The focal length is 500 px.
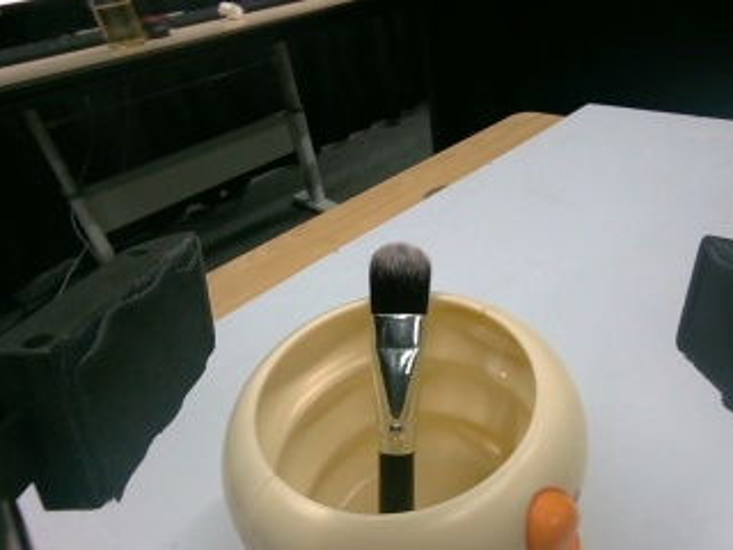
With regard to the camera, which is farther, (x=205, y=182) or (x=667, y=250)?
(x=205, y=182)

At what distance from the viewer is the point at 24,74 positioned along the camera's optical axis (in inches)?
37.25

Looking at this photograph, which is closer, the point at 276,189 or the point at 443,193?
the point at 443,193

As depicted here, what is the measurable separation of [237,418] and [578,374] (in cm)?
18.6

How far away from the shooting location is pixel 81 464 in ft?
0.213

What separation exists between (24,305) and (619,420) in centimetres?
182.4

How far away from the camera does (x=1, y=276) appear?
1.446 m

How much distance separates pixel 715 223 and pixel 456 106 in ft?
3.899

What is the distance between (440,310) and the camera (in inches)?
6.72

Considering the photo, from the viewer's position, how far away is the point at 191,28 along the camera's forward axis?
1214mm

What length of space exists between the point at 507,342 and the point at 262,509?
3.34 inches

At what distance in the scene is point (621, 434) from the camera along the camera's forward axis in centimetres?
22.1

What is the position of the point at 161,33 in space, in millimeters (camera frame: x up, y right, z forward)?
(541, -456, 1152)

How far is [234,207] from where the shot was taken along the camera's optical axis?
6.884 feet

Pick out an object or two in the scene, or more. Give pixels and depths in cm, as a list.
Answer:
- brush (397, 354): 16.2 cm

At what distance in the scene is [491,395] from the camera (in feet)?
0.585

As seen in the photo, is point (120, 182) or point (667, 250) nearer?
point (667, 250)

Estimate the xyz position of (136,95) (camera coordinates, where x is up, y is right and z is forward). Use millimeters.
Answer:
(532, -676, 1529)
